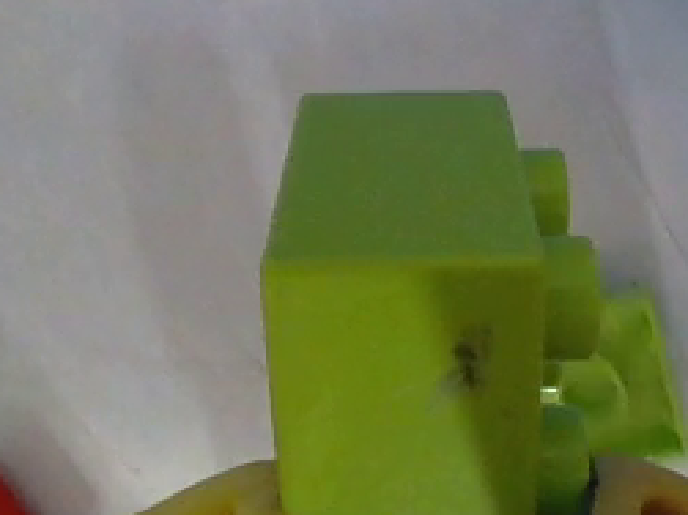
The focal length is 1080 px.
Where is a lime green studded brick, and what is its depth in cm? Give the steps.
Position in the image: (409, 289)
Endpoints: (278, 434), (538, 434)
Apparent size = 538 - 278 = 260 px
True size ≈ 1.7 cm
Distance = focal length × true size / apparent size = 1080 × 1.7 / 260 = 7.1 cm
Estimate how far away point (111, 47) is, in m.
0.23
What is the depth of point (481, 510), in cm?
7.4
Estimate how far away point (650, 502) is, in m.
0.08
